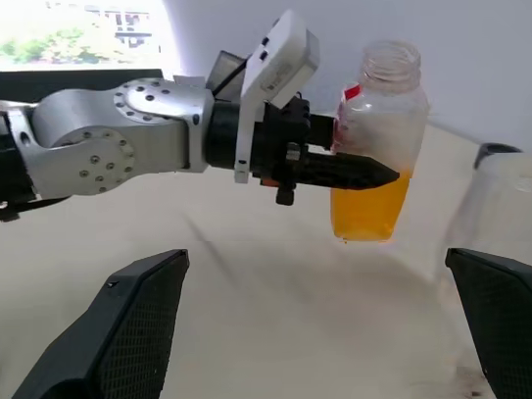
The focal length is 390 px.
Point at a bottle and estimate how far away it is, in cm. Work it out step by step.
Location: (383, 110)
Edges: (335, 132), (418, 150)
Size in the image = √((418 − 335)² + (150 − 132)²) = 85 px
Real size ≈ 6.0 cm
Depth = focal length × real size / size in the image = 390 × 6.0 / 85 = 27.5 cm
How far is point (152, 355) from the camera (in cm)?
7.6
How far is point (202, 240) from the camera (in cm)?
40.2
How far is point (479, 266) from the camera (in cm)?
8.9
